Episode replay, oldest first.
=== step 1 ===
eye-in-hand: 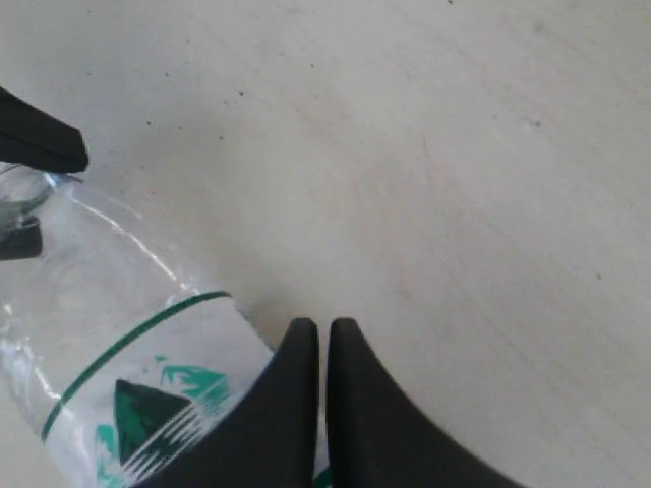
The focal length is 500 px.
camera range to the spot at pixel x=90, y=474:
11.3 cm
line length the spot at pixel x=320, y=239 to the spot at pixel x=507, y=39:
7.5 cm
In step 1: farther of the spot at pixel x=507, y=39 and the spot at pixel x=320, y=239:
the spot at pixel x=320, y=239
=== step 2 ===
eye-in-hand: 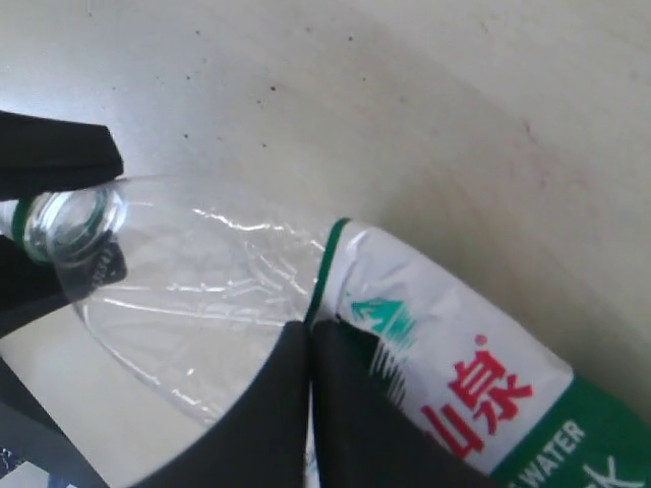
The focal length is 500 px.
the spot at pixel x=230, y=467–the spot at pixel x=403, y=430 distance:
2.5 cm
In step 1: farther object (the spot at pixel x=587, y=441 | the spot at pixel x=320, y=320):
the spot at pixel x=320, y=320
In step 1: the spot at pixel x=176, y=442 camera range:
11.2 cm
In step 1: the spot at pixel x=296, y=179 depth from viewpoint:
15.7 cm
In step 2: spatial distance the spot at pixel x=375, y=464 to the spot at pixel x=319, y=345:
4.1 cm
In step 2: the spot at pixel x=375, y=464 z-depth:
6.3 cm
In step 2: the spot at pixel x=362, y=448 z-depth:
6.7 cm
